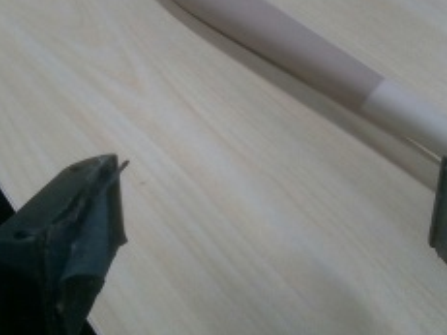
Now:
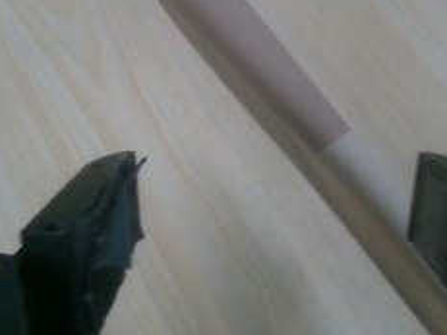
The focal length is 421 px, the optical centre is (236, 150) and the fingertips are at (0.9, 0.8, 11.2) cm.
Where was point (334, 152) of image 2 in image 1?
[375, 101]
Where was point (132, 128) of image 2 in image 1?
[178, 124]
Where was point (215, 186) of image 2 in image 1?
[273, 159]
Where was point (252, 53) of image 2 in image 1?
[274, 38]
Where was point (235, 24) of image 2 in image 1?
[251, 17]
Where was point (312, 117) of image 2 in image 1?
[345, 76]
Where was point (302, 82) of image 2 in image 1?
[327, 51]
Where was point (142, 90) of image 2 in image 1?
[179, 90]
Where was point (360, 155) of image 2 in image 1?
[402, 97]
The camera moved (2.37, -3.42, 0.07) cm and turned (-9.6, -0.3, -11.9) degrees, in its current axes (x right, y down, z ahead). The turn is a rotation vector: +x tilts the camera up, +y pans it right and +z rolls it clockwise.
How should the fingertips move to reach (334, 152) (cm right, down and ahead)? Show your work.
Match in image 1: (375, 101)
Lens distortion: small
Without the rotation = (375, 101) rotated by (9.6, 0.3, 11.9) degrees = (396, 59)
Shift in y = 59 - 152 = -93 px
Pixels from centre = 59 - 150 = -91 px
Depth = (focal length * move down - pixels from centre * move ahead) / shift = (421 * (-3.42) - (-91) * 0.07) / (-93) = (-1439.82 - (-6.37)) / (-93) = -1433.45 / (-93) = 15.4 cm
Right of the camera = (x - centre x) * depth / focal length = (334 - 236) * 15.4 / 421 = 3.6 cm
Down from the camera = (y - centre y) * depth / focal length = (152 - 150) * 15.4 / 421 = 0.1 cm
Offset = (right, down, depth) - fingertips = (3.6, 0.1, 15.4) - (0.9, 0.8, 11.2) = (2.7, -0.7, 4.2) cm
Between the fingers? no
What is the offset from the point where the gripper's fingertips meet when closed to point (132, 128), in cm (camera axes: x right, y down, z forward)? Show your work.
Match in image 1: (178, 124)
Lens distortion: small
Without the rotation = (178, 124) rotated by (9.6, 0.3, 11.9) degrees = (193, 41)
Shift in y = 41 - 128 = -87 px
Pixels from centre = 41 - 150 = -109 px
Depth = (focal length * move down - pixels from centre * move ahead) / shift = (421 * (-3.42) - (-109) * 0.07) / (-87) = (-1439.82 - (-7.63)) / (-87) = -1432.19 / (-87) = 16.5 cm
Right of the camera = (x - centre x) * depth / focal length = (132 - 236) * 16.5 / 421 = -4.1 cm
Down from the camera = (y - centre y) * depth / focal length = (128 - 150) * 16.5 / 421 = -0.9 cm
Offset = (right, down, depth) - fingertips = (-4.1, -0.9, 16.5) - (0.9, 0.8, 11.2) = (-5.0, -1.7, 5.3) cm
Between the fingers? no
